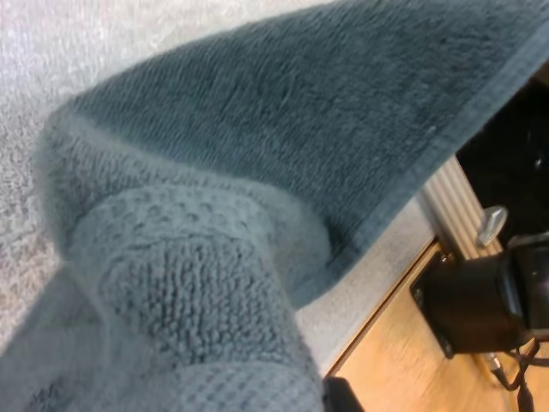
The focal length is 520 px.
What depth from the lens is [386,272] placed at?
1.529 feet

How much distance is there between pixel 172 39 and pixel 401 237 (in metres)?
0.266

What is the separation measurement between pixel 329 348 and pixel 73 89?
0.845 ft

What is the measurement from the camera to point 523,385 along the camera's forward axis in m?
0.552

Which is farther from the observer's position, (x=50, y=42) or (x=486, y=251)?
(x=486, y=251)

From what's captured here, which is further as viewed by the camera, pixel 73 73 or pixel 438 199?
pixel 438 199

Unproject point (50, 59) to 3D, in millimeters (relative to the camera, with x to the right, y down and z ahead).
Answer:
(-133, -88, 298)

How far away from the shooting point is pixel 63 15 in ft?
1.010

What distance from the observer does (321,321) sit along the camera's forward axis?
0.405 meters

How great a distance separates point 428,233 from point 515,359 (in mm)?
178

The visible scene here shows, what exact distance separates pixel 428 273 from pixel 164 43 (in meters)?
0.320

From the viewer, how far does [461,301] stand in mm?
472

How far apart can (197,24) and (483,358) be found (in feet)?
1.370

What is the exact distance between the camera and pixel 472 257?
53.9 cm

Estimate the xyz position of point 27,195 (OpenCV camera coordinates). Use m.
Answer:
(-0.136, -0.011, 0.277)

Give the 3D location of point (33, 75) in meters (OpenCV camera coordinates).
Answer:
(-0.139, -0.077, 0.290)

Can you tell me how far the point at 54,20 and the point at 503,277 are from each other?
0.383m

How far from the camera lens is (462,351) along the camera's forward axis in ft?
1.651

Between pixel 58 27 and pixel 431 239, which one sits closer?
pixel 58 27

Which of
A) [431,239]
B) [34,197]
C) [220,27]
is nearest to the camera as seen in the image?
[34,197]

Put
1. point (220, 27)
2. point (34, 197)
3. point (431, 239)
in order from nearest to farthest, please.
1. point (34, 197)
2. point (220, 27)
3. point (431, 239)

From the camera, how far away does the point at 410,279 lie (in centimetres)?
48.8

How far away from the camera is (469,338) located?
1.598ft
